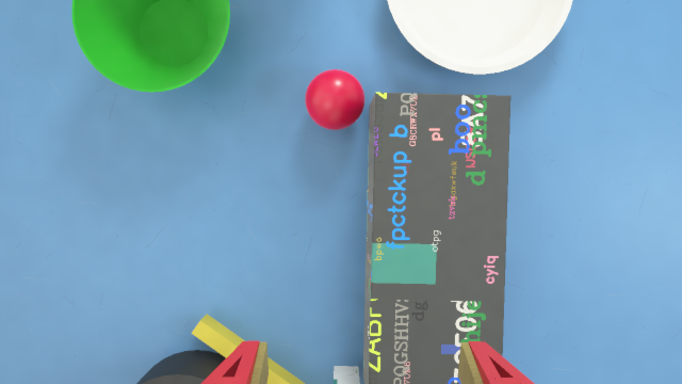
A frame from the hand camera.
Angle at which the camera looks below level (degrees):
88 degrees
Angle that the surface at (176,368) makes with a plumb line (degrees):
0 degrees
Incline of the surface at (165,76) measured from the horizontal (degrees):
61 degrees
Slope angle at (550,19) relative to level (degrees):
64 degrees
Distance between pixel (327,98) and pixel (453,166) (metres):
0.09 metres
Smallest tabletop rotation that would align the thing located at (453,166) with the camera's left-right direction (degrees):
89 degrees
